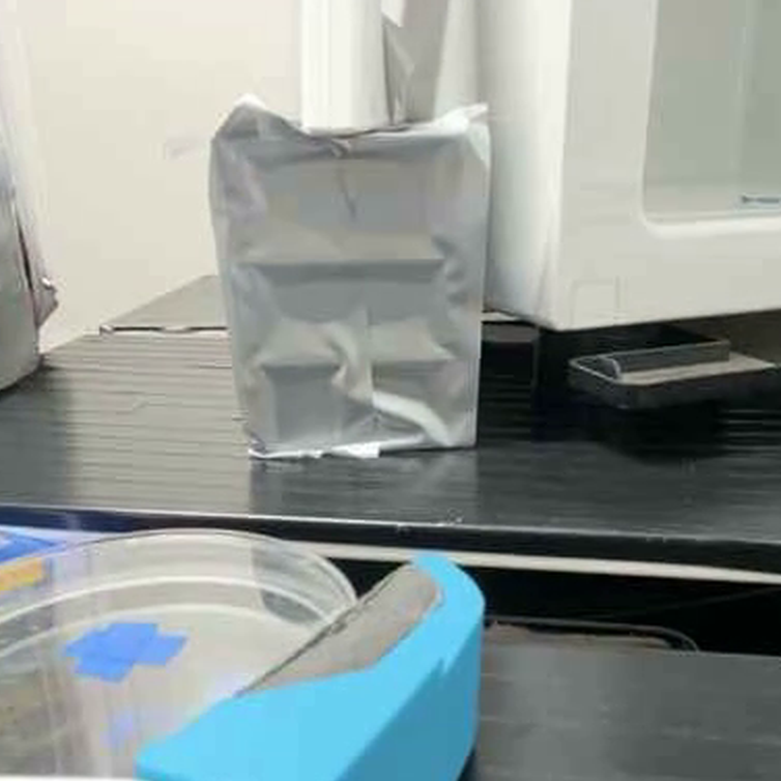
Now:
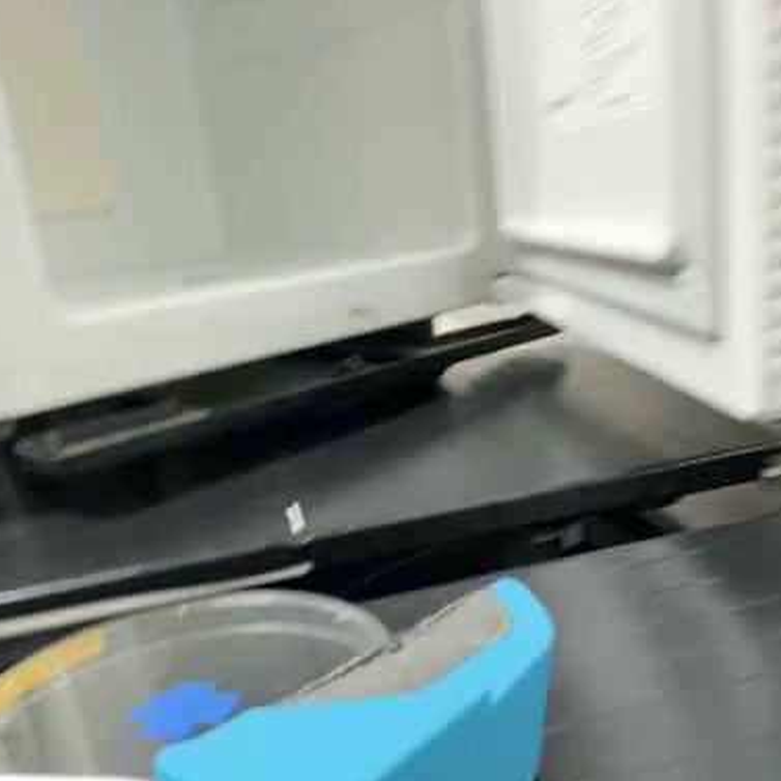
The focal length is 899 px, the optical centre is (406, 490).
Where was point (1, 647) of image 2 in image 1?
[550, 580]
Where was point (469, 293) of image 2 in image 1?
out of view
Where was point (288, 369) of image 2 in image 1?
out of view
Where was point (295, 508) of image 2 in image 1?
out of view
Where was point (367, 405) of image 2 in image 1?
out of view
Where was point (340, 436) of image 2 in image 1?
out of view
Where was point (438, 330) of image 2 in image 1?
out of view
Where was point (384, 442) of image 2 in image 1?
out of view
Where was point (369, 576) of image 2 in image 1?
out of view
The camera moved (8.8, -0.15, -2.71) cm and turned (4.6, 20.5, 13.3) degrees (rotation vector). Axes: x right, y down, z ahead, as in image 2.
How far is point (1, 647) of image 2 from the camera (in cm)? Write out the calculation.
Same point in image 1: (550, 580)
Lens distortion: small
With the camera's turn undone = (550, 580) rotated by (-4.6, -20.5, -13.3) degrees = (253, 656)
Shift in x = 253 - 1 = 252 px
Pixels from centre = 253 - 406 = -153 px
Depth = (focal length * move right - pixels from centre * move ahead) / shift = (899 * 8.8 - (-153) * (-2.71)) / 252 = (7911.2 - 414.63) / 252 = 7496.57 / 252 = 29.7 cm
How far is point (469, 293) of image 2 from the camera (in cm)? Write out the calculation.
Same point in image 1: out of view, so can't triangulate
Estimated depth ~ 55.4 cm
